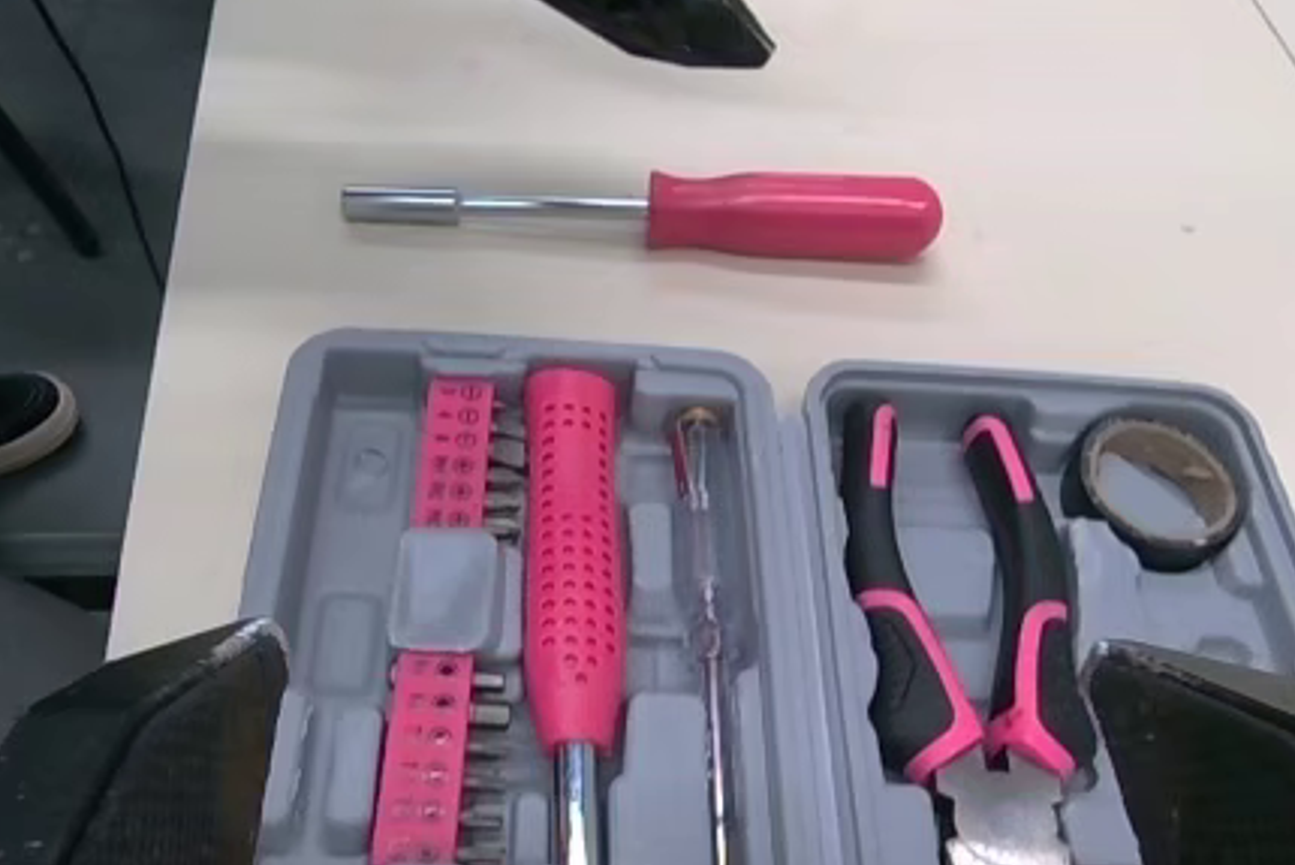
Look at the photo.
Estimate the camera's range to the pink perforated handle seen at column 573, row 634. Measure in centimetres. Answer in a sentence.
Relative to the camera, the pink perforated handle seen at column 573, row 634 sits at a depth of 24.8 cm.

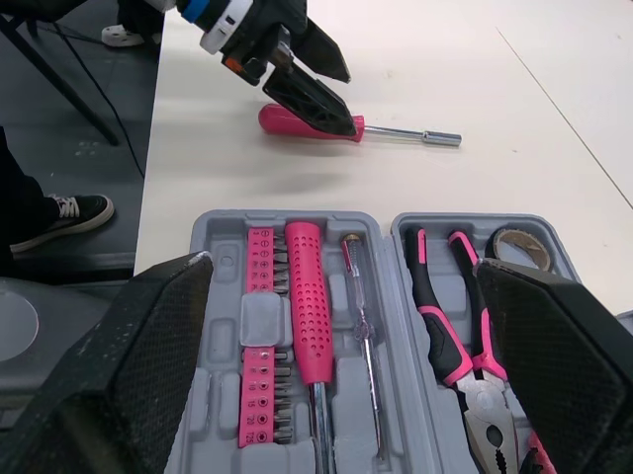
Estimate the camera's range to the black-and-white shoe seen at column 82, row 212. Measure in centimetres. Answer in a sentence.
Relative to the camera, the black-and-white shoe seen at column 82, row 212 sits at a depth of 100.9 cm.

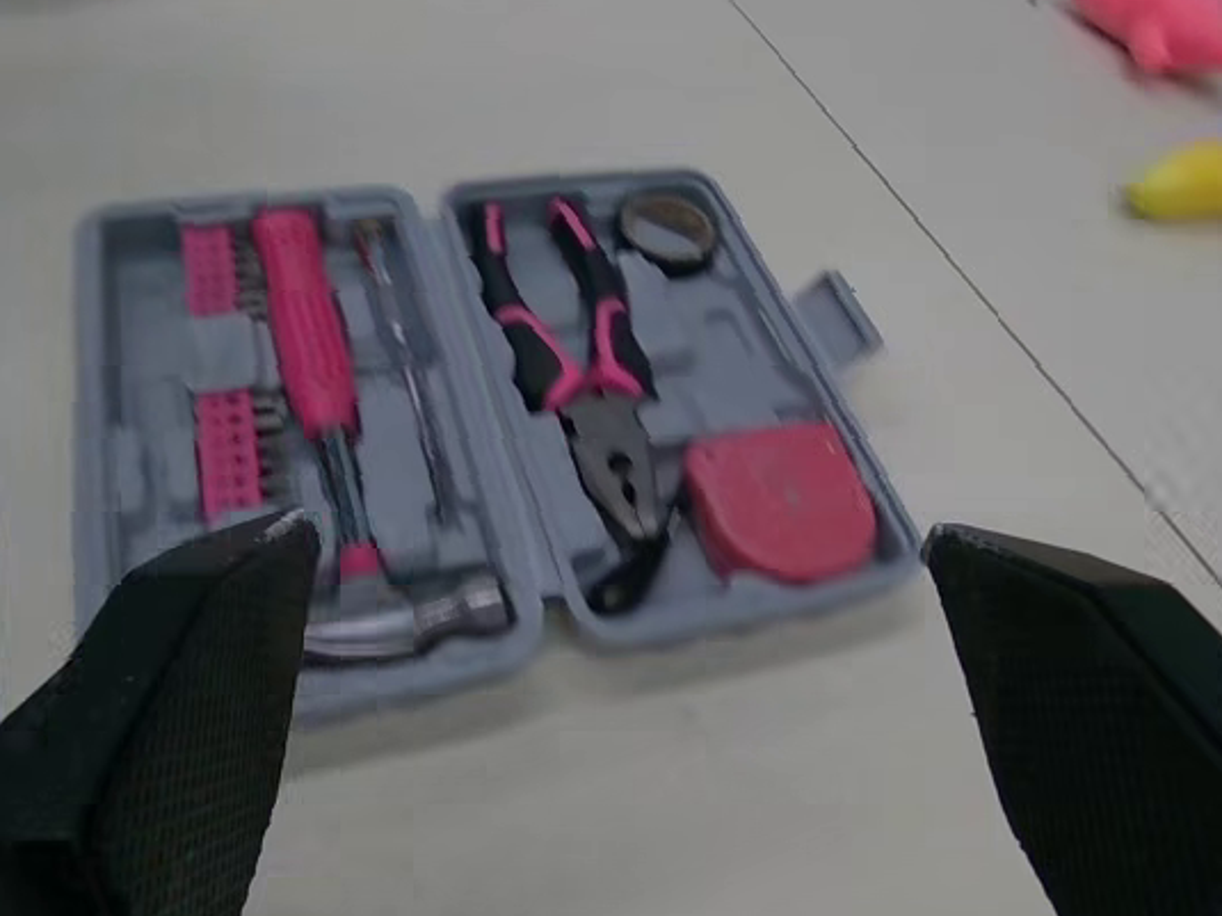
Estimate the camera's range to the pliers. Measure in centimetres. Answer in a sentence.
Relative to the camera, the pliers sits at a depth of 30.6 cm.

